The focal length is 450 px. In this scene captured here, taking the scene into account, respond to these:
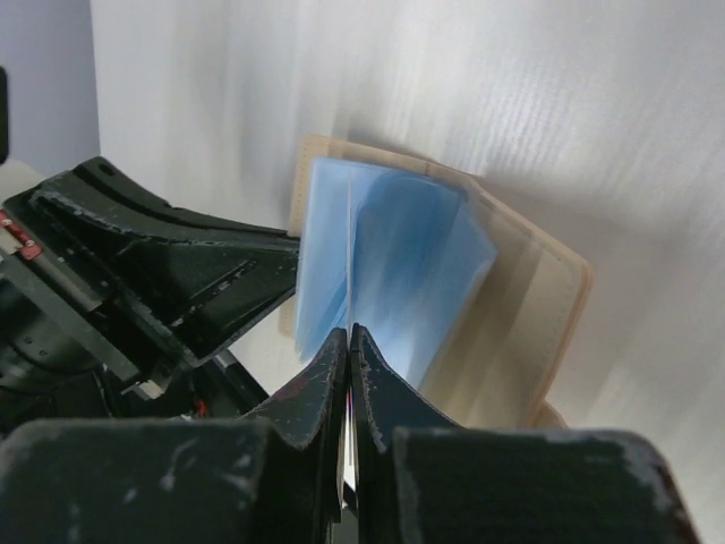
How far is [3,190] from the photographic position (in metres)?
0.176

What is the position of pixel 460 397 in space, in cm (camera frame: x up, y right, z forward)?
(-5.1, 4.1, 18.5)

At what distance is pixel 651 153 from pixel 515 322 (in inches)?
2.71

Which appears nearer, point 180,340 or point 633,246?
point 633,246

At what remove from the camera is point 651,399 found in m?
0.138

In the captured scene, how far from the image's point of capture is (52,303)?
17.5 cm

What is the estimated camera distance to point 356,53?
0.199 m

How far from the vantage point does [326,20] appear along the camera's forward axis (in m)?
0.208

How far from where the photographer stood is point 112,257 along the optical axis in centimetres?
18.7

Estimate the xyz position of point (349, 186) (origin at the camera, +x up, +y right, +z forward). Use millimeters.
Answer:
(36, -5, 181)

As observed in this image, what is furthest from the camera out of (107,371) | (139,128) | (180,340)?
(139,128)

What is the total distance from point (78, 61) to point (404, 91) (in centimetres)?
47.7

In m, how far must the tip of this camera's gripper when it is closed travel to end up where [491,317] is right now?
0.057

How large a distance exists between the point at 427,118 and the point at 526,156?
0.150ft

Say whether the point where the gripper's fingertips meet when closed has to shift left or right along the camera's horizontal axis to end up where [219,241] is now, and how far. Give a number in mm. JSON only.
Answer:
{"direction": "left", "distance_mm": 60}

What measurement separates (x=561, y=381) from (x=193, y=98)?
301 mm

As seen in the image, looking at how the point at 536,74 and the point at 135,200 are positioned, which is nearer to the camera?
the point at 536,74

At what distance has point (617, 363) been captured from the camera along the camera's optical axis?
0.143 m

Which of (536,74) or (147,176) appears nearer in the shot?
(536,74)

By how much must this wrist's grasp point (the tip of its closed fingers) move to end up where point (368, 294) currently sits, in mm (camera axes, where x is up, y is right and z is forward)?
(12, 6, 41)

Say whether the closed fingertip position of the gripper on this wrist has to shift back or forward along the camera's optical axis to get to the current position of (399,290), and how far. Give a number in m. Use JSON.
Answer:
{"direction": "forward", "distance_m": 0.043}

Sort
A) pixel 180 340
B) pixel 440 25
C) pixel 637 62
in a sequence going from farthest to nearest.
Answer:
pixel 180 340, pixel 440 25, pixel 637 62

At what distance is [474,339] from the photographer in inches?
6.96

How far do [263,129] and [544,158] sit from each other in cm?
17.1

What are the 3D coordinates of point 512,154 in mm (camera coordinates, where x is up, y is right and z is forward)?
(43, 53, 156)

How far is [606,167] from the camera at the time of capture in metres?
0.135

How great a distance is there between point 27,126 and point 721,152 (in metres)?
0.608
